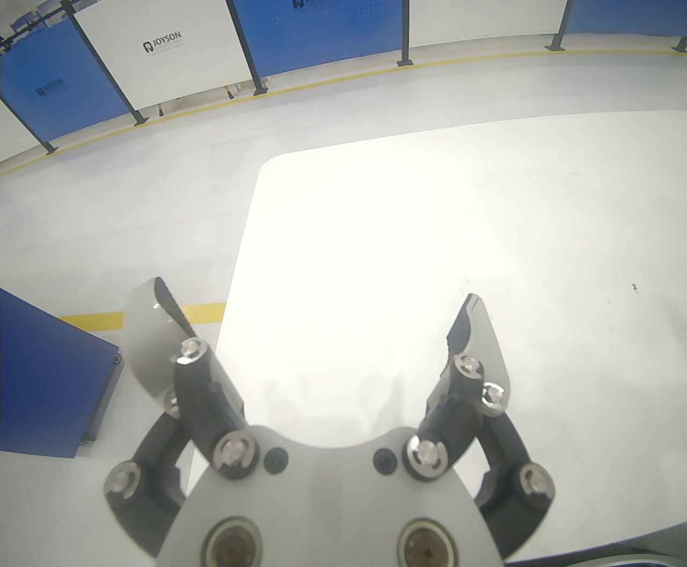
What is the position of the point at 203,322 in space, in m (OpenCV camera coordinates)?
(-0.599, 0.178, 1.167)

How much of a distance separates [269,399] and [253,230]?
0.26 metres

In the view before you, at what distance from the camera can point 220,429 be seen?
0.07m

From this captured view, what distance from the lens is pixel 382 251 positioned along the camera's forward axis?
1.126 feet

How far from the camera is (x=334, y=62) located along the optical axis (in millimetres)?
2639

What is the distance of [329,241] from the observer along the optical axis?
0.37m

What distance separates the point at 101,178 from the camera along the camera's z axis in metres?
2.24

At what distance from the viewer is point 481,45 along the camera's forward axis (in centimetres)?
235.0

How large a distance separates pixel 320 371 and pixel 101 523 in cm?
118.6

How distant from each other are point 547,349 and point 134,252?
1.97m

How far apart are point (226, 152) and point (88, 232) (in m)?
1.18

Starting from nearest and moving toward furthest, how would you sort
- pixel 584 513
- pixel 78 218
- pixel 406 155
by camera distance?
pixel 584 513, pixel 406 155, pixel 78 218

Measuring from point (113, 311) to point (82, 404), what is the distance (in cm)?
57.8

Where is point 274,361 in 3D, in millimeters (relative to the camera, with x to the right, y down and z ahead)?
(-65, 84, 279)

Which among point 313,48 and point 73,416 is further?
point 313,48

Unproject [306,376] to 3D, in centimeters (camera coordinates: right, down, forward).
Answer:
(-2.8, 9.5, 26.5)

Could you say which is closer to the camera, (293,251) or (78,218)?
(293,251)

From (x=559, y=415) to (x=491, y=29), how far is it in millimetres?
3413

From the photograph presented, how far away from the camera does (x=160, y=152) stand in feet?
7.56

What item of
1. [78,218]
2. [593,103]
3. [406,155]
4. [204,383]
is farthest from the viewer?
[78,218]

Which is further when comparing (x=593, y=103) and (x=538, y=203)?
(x=593, y=103)

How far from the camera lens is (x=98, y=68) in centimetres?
244.0

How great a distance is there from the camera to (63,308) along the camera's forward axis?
4.559 feet
